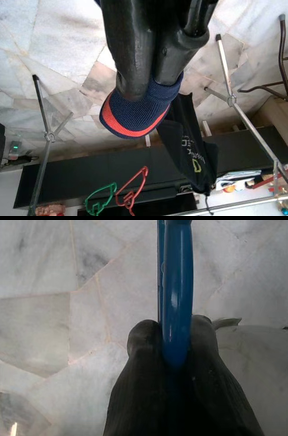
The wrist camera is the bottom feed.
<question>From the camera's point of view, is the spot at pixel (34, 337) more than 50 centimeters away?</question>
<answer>Yes</answer>
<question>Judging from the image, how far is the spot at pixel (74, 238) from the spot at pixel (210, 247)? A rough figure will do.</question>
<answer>Roughly 39 centimeters</answer>
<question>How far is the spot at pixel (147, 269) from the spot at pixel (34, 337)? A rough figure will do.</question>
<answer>Roughly 40 centimeters</answer>
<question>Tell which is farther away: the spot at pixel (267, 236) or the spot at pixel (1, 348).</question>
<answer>The spot at pixel (1, 348)</answer>
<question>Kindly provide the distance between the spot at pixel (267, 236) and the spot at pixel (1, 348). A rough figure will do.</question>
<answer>Roughly 85 centimeters</answer>
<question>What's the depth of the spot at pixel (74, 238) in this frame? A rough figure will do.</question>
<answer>Roughly 62 centimeters</answer>
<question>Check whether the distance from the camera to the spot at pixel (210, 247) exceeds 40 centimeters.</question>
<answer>Yes</answer>
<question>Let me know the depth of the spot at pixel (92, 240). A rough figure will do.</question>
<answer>Roughly 62 centimeters</answer>
